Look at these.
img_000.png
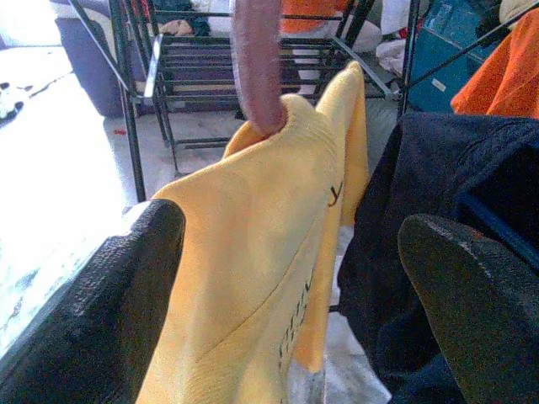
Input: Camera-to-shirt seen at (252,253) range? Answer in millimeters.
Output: 130
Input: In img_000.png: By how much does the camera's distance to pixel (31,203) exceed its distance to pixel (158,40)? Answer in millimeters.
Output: 191
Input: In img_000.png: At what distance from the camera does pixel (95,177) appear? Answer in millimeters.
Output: 1116
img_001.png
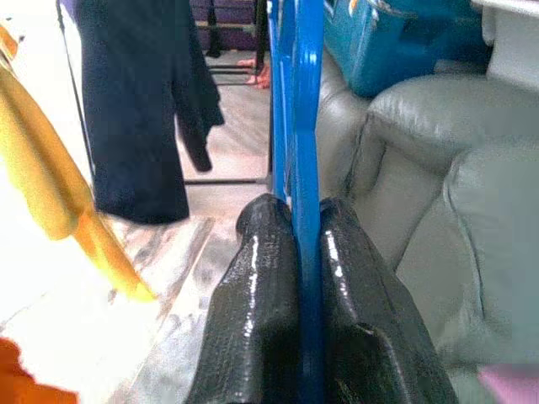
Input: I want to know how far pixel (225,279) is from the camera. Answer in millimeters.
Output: 65
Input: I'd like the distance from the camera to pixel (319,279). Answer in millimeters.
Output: 70
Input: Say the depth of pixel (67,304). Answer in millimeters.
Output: 818
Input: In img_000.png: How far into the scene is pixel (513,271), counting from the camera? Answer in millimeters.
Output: 68
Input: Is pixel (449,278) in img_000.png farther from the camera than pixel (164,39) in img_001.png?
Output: No
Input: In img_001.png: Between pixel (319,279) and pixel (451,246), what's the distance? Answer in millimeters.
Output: 406
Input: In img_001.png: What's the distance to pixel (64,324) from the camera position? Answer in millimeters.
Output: 786
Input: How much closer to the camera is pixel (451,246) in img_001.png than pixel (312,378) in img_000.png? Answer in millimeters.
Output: 331
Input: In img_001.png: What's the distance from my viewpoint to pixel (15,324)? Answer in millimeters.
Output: 779
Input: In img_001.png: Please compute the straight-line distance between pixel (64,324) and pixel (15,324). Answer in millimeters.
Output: 106
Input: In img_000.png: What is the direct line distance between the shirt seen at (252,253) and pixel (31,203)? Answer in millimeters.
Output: 1136
